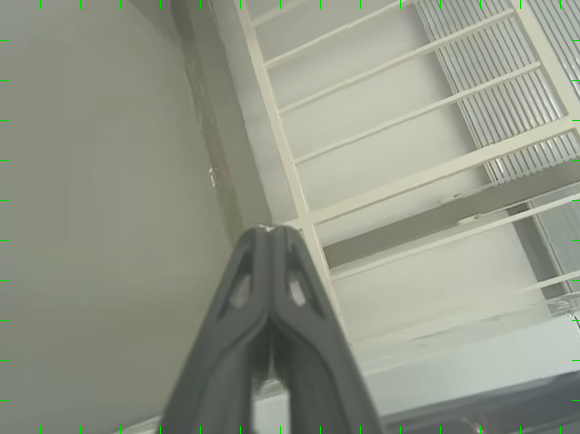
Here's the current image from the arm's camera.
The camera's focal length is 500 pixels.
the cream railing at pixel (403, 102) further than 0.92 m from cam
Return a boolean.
True
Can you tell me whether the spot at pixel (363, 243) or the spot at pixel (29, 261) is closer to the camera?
The spot at pixel (29, 261)
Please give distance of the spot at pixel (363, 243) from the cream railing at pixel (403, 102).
0.39 m
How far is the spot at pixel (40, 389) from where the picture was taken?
0.68 m
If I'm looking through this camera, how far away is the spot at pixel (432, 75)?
1.28 m
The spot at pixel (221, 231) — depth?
1.26 m
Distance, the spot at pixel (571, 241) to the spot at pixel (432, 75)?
0.52 m
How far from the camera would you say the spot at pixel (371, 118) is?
1.31 m
